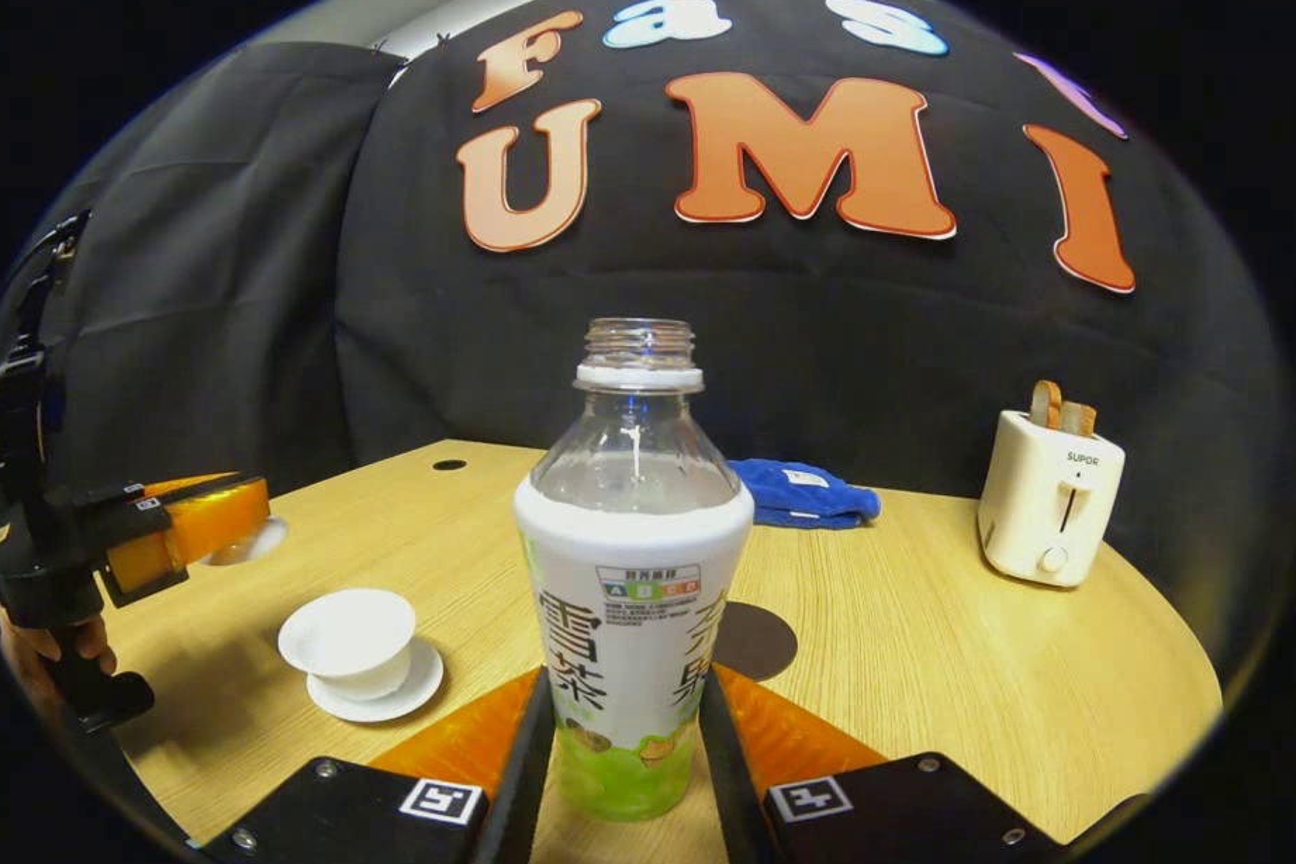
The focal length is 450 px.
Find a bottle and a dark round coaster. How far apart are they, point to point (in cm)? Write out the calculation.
Bottle: pixel (633, 505), depth ≈ 8.7 cm
Dark round coaster: pixel (759, 646), depth ≈ 26.9 cm
Offset in the image plane ≈ 14.8 cm
Depth offset = 26.9 − 8.7 = 18.2 cm
Straight-line distance = √(offset in the image plane² + depth offset²) = √(14.8² + 18.2²) = 23.5 cm
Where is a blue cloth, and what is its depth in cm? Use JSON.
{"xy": [821, 501], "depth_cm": 44.7}
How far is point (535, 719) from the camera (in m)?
0.114
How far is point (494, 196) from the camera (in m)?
0.547
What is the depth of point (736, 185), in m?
0.425
